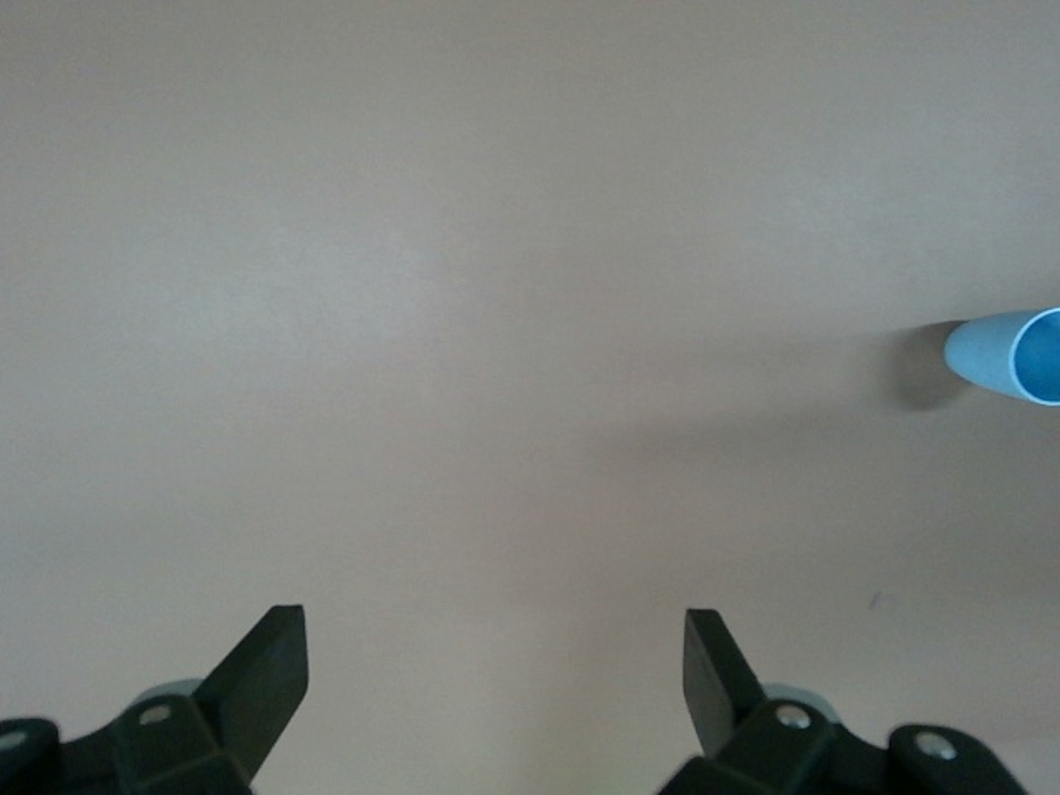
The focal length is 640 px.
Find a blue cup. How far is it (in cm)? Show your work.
Location: (1006, 351)
Opposite edges: (1002, 315), (1002, 393)
Span in the image = 393 - 315 = 78 px
Physical span ≈ 6.5 cm
Depth = focal length * physical span / span in the image = 640 * 6.5 / 78 = 53.3 cm
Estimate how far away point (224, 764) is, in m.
0.092
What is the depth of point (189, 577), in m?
0.638
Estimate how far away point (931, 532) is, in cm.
63.2
